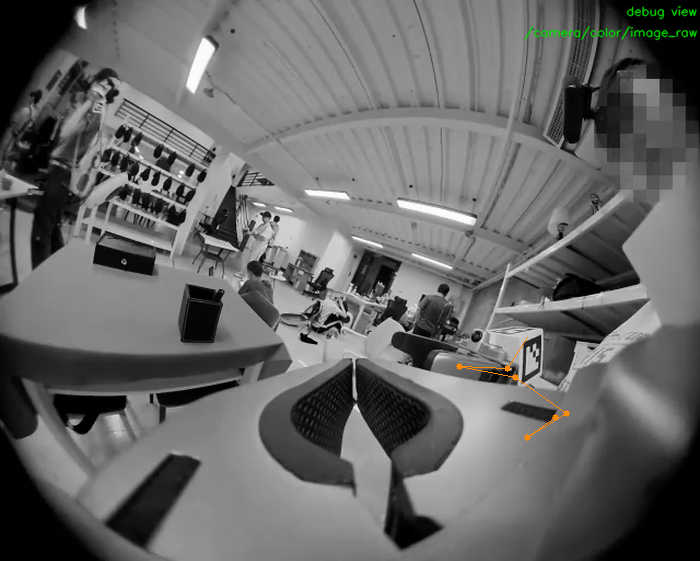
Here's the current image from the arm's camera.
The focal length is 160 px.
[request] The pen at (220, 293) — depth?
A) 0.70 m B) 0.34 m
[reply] B
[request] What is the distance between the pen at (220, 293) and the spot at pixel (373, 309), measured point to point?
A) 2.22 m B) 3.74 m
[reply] B
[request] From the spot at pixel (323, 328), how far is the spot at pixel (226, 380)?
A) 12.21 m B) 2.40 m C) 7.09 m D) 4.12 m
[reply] B
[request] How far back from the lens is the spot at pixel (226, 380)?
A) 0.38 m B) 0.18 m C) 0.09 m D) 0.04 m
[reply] A
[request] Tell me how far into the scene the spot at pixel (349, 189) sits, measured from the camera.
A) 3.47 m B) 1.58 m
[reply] A
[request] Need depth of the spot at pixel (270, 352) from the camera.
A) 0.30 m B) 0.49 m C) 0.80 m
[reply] B
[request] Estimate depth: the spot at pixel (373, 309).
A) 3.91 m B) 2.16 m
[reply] A
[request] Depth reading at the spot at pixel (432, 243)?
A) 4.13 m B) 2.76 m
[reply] A
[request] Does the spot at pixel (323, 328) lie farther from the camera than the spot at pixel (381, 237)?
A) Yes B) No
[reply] B
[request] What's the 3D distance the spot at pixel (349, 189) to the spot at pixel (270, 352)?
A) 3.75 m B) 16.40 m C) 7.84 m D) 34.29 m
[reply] A
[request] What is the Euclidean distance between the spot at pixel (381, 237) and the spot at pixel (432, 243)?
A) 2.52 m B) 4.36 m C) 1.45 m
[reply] C
